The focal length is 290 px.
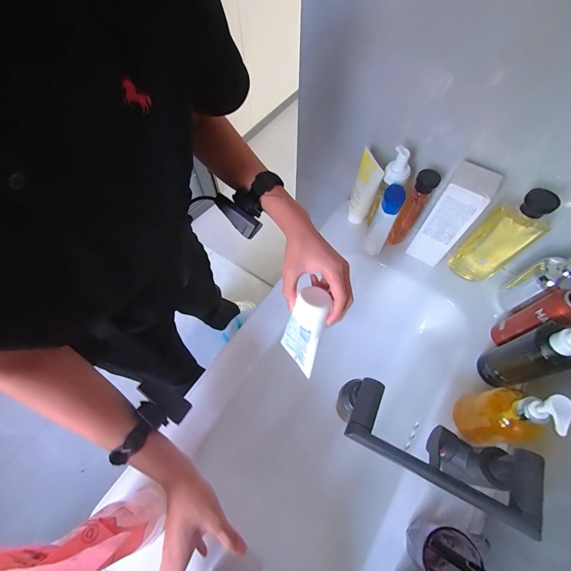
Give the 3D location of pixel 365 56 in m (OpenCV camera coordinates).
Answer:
(0.135, -0.383, 0.483)

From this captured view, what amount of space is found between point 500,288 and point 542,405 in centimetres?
30.5

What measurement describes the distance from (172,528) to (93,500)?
157.4cm

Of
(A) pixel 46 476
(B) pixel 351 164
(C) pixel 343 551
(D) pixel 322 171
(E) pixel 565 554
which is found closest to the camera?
(E) pixel 565 554

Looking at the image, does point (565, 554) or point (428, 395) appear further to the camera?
point (428, 395)

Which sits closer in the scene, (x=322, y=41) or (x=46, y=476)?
(x=322, y=41)

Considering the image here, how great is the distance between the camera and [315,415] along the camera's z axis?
0.62 meters

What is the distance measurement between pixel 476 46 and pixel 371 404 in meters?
0.82

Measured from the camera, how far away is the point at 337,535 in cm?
45.5

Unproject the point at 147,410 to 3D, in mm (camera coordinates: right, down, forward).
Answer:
(-166, 151, 348)

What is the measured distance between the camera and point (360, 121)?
562mm

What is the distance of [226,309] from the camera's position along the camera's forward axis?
1293 millimetres

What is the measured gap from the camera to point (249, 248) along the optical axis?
1.82 m

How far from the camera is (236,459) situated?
0.53m

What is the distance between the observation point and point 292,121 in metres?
1.76

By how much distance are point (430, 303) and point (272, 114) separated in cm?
171.6

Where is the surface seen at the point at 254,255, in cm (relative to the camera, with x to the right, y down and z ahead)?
(-19.3, -18.8, 180.0)

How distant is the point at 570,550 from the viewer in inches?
13.04

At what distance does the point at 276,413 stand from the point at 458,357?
0.38m

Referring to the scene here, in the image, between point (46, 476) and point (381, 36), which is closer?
point (381, 36)

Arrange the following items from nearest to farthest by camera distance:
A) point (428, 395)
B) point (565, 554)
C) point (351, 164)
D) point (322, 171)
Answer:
point (565, 554)
point (428, 395)
point (351, 164)
point (322, 171)

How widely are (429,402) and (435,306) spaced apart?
0.19 metres

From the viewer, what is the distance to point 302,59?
52.7cm
